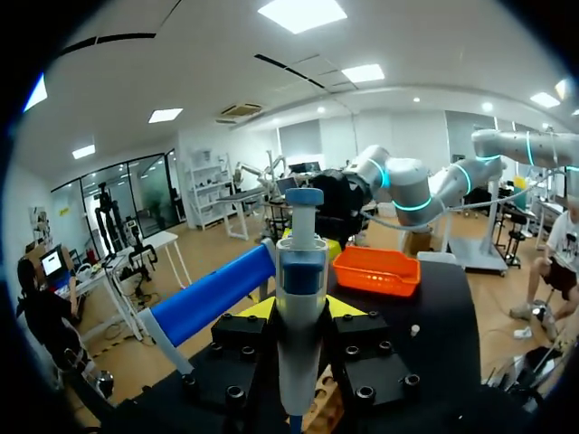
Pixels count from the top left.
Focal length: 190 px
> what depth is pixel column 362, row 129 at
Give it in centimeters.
Its depth is about 457 centimeters.
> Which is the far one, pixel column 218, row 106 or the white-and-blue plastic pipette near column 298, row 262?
Pixel column 218, row 106.
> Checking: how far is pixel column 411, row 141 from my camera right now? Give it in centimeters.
Looks like 397 centimeters.
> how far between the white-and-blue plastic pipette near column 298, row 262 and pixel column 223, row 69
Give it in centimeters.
Around 275 centimeters.
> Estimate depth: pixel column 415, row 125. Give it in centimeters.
About 374 centimeters.
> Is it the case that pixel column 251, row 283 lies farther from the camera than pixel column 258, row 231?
nope
